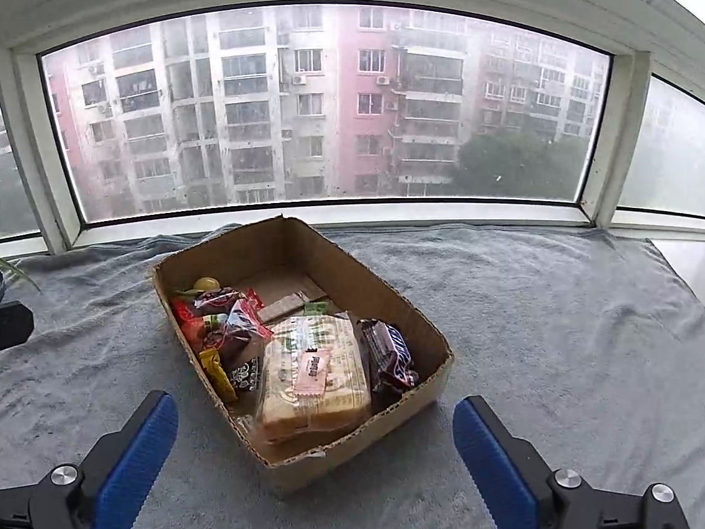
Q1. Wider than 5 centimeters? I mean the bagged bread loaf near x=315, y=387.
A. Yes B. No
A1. A

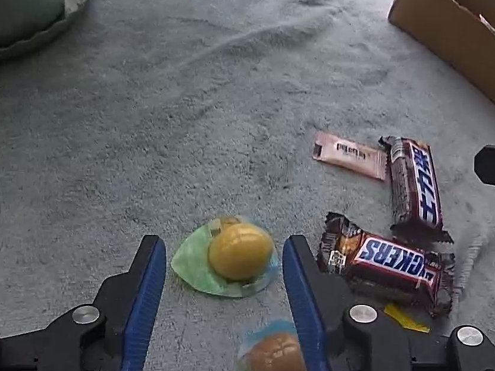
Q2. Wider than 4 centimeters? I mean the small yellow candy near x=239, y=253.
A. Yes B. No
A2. B

